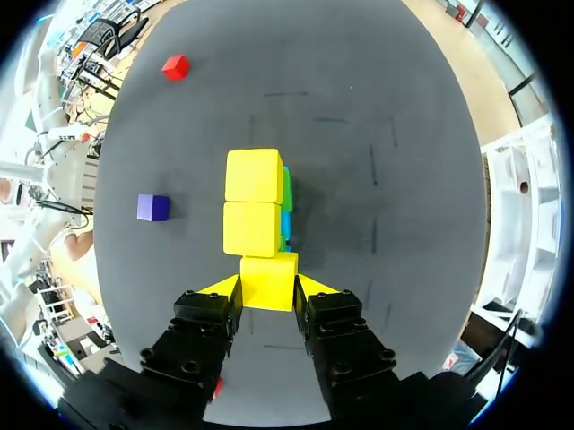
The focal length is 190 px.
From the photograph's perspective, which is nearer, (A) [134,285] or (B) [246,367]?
(B) [246,367]

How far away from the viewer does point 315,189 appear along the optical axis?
0.608ft

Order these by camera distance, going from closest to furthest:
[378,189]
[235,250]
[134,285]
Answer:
[235,250] → [378,189] → [134,285]

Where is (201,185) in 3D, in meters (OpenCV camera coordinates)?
(-0.084, -0.026, 0.204)

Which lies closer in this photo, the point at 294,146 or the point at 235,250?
the point at 235,250

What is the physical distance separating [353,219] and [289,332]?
5.75 inches

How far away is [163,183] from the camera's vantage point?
0.702 feet

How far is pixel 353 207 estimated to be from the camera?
0.586 ft

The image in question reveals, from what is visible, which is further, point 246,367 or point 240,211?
point 246,367

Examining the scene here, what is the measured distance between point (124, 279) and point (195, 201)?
207 millimetres

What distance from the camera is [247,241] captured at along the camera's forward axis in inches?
4.03

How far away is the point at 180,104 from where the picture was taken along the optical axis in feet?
0.705

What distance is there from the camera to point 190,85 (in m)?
0.214

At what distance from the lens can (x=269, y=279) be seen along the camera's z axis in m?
0.097

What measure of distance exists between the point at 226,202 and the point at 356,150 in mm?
147

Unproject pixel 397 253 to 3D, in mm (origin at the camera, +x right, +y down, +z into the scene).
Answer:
(132, 49, 169)

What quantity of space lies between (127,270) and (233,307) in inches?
10.46

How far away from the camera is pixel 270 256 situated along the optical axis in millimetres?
98

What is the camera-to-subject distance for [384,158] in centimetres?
17.4

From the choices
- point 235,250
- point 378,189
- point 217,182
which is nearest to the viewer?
point 235,250

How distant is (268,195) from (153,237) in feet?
0.656

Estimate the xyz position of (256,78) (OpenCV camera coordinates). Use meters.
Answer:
(-0.024, -0.165, 0.198)

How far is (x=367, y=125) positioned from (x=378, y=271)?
0.159 metres
